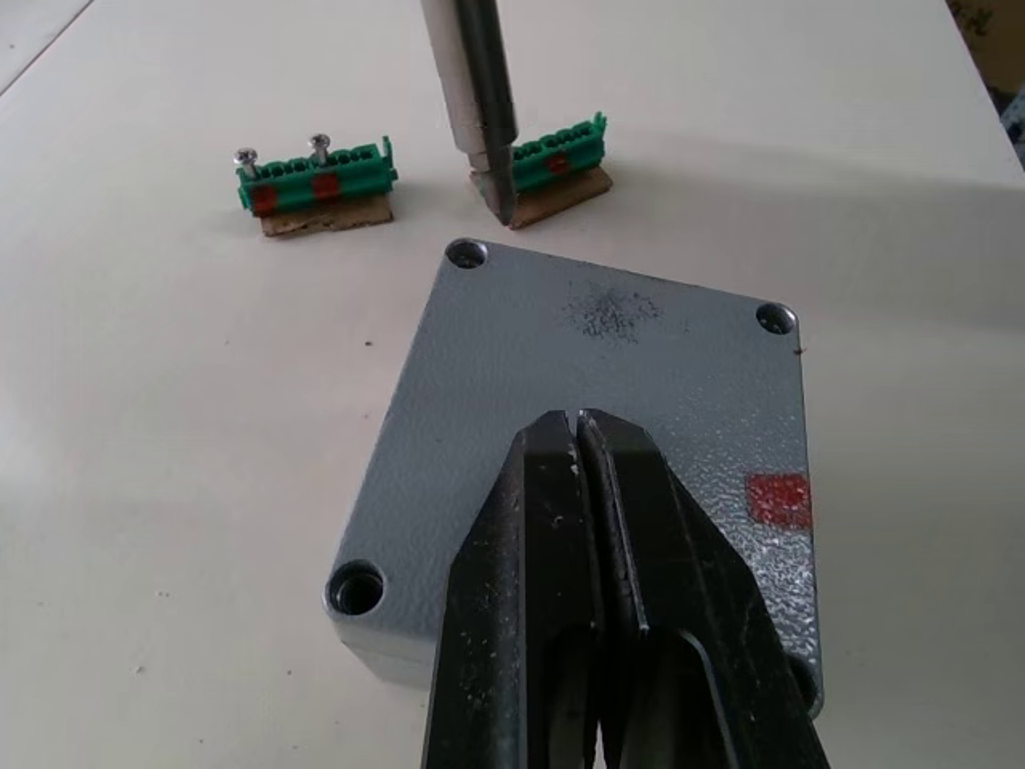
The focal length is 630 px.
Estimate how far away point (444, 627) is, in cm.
6.2
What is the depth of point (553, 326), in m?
0.120
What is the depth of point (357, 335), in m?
0.182
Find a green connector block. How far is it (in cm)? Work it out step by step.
Pixel: (290, 185)
Edge pixels: (241, 196), (393, 163)
Size in pixels = √((393 − 241)² + (196 − 163)²) = 156 px
Physical size ≈ 4.8 cm
Depth = focal length × physical size / size in pixels = 630 × 4.8 / 156 = 19.4 cm
